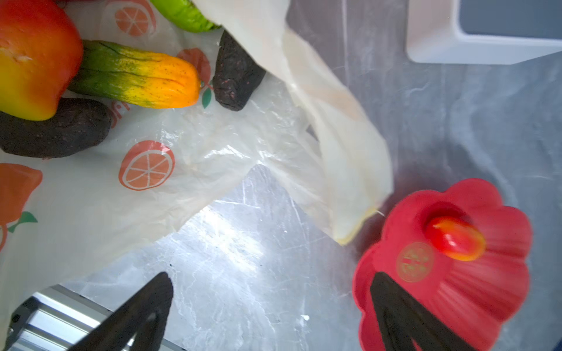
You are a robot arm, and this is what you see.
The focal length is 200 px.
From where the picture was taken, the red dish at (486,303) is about 28 centimetres away.
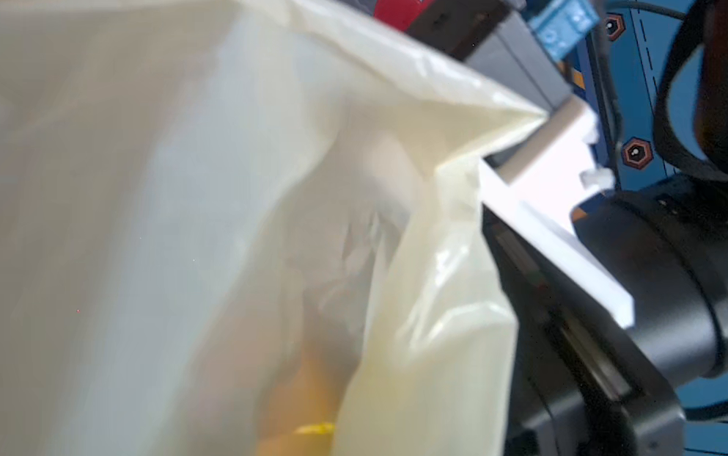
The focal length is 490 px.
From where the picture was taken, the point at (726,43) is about 13 centimetres away.
